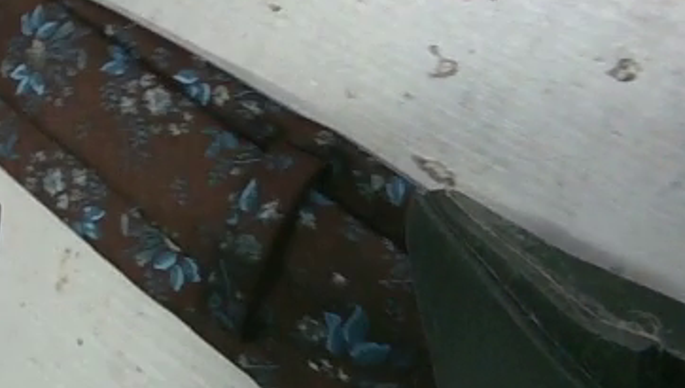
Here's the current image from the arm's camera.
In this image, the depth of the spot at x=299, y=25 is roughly 20.1 cm.
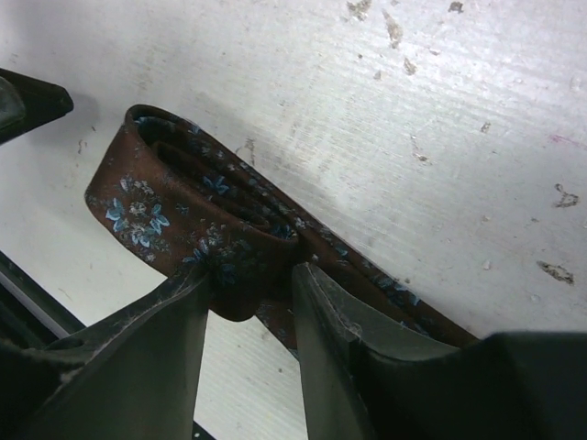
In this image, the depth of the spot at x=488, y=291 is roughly 14.4 cm.
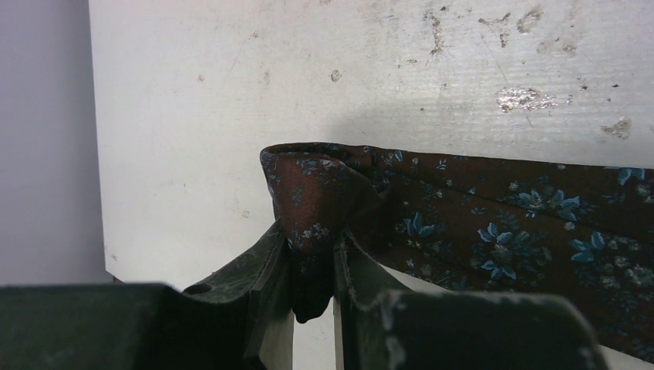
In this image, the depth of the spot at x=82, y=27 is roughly 42.2 cm.
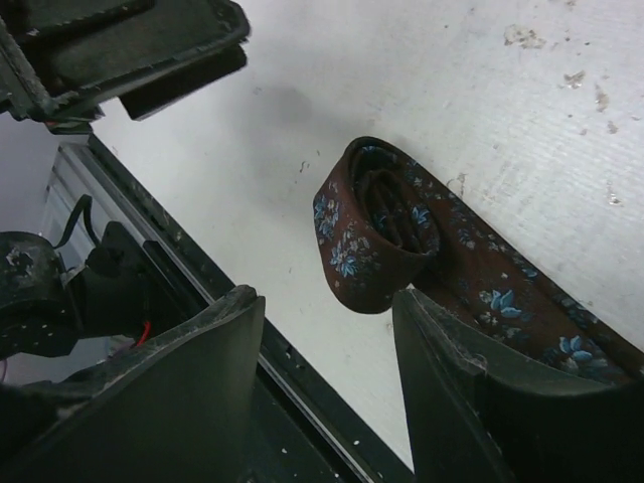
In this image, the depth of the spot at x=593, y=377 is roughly 17.6 cm.
